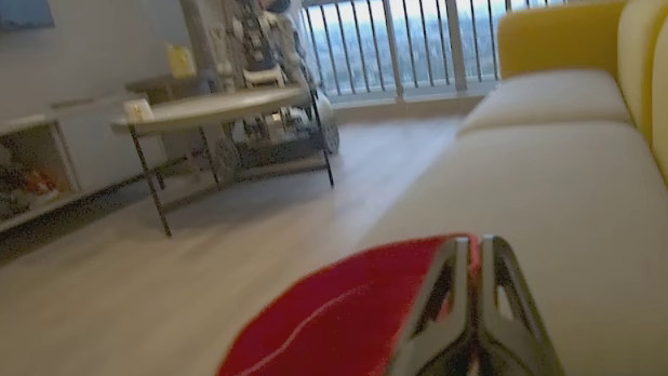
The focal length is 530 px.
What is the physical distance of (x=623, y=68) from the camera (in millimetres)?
1986

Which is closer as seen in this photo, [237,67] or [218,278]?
[218,278]

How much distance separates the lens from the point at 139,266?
80.76 inches

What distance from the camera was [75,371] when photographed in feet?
4.748

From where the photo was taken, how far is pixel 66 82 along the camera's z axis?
119.00 inches

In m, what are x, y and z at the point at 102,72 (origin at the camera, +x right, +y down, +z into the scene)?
(-1.181, -0.600, 3.194)

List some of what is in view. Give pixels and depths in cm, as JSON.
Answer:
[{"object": "low table", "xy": [208, 112], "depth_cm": 213.8}]

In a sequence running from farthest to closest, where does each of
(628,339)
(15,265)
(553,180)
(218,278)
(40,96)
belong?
(40,96), (15,265), (218,278), (553,180), (628,339)

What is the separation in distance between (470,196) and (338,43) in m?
3.379

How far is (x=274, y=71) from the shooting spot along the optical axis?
3.017 meters

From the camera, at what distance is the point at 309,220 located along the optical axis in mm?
2144

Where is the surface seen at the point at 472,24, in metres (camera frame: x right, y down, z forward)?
(0.966, -1.158, 3.700)

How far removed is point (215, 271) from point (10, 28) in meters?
1.618

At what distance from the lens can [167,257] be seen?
6.831 ft

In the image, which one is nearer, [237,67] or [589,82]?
[589,82]

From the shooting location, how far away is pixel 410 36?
154.22 inches

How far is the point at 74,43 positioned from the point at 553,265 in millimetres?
2973

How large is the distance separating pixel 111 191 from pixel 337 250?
1.845 m
